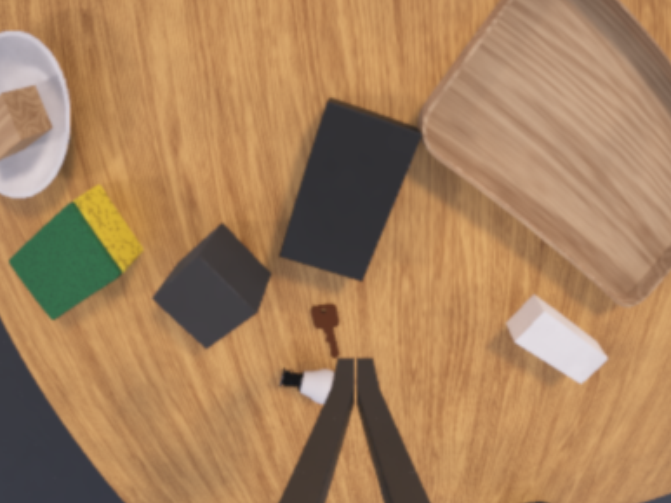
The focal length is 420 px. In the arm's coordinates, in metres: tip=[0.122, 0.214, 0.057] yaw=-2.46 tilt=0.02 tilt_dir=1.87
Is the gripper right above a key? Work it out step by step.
Key: pixel (327, 324)
Going straight down, the gripper lands at: (356, 262)
Gap right in the image ≈ -0.021 m
Gap up in the image ≈ -0.063 m
Image right, in the arm's axes = (cos(yaw), sin(yaw)) = (cos(-2.46), sin(-2.46)) = (-0.777, -0.630)
Image up, in the arm's axes = (-sin(yaw), cos(yaw)) = (0.630, -0.777)
Move = gap right × image right + gap up × image up = -0.021 × (-0.777, -0.630) + (-0.063) × (0.630, -0.777) = (-0.023, 0.062) m
Target = tip + move = (0.122, 0.214) + (-0.023, 0.062) = (0.099, 0.276) m
Length of the move = √((-0.023)² + 0.062²) = 0.066 m
Lined up (within 0.02 m)? 0.066 ≥ 0.02, so no
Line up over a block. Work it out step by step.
Block: pixel (214, 288)
Going straight down, the gripper lands at: (356, 262)
Gap right in the image ≈ -0.083 m
Gap up in the image ≈ -0.004 m
Image right, in the arm's axes = (cos(yaw), sin(yaw)) = (cos(-2.46), sin(-2.46)) = (-0.777, -0.630)
Image up, in the arm's axes = (-sin(yaw), cos(yaw)) = (0.630, -0.777)
Move = gap right × image right + gap up × image up = -0.083 × (-0.777, -0.630) + (-0.004) × (0.630, -0.777) = (0.062, 0.055) m
Target = tip + move = (0.122, 0.214) + (0.062, 0.055) = (0.184, 0.269) m
Length of the move = √(0.062² + 0.055²) = 0.083 m
Lined up before moving (within 0.02 m)? 0.083 ≥ 0.02, so no
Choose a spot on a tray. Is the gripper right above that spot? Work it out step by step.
Tray: pixel (581, 129)
Going straight down, the gripper lands at: (356, 262)
Gap right in the image ≈ 0.145 m
Gap up in the image ≈ 0.086 m
Image right, in the arm's axes = (cos(yaw), sin(yaw)) = (cos(-2.46), sin(-2.46)) = (-0.777, -0.630)
Image up, in the arm's axes = (-sin(yaw), cos(yaw)) = (0.630, -0.777)
Move = gap right × image right + gap up × image up = 0.145 × (-0.777, -0.630) + 0.086 × (0.630, -0.777) = (-0.058, -0.158) m
Target = tip + move = (0.122, 0.214) + (-0.058, -0.158) = (0.064, 0.056) m
Length of the move = √((-0.058)² + (-0.158)²) = 0.168 m
Lined up (within 0.02 m)? 0.168 ≥ 0.02, so no
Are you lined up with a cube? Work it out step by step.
Cube: pixel (13, 122)
Going straight down, the gripper lands at: (356, 262)
Gap right in the image ≈ -0.215 m
Gap up in the image ≈ 0.110 m
Image right, in the arm's axes = (cos(yaw), sin(yaw)) = (cos(-2.46), sin(-2.46)) = (-0.777, -0.630)
Image up, in the arm's axes = (-sin(yaw), cos(yaw)) = (0.630, -0.777)
Move = gap right × image right + gap up × image up = -0.215 × (-0.777, -0.630) + 0.110 × (0.630, -0.777) = (0.236, 0.050) m
Target = tip + move = (0.122, 0.214) + (0.236, 0.050) = (0.358, 0.264) m
Length of the move = √(0.236² + 0.050²) = 0.241 m
Lined up (within 0.02 m)? 0.241 ≥ 0.02, so no
